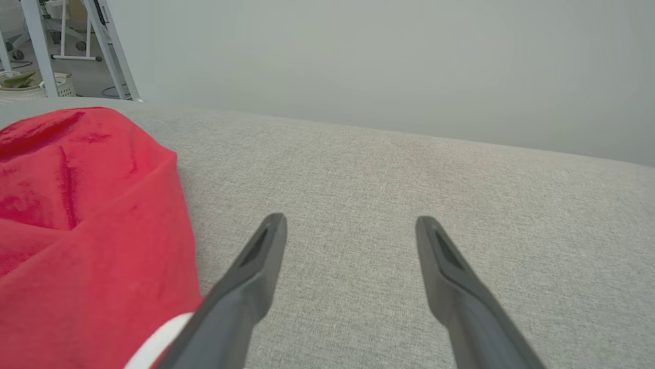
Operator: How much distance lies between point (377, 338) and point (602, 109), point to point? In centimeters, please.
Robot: About 55.3 cm.
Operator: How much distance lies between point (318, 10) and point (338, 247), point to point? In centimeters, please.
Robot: About 47.8 cm.
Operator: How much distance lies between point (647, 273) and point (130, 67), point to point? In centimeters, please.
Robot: About 97.1 cm.
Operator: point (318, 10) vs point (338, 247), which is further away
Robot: Point (318, 10).
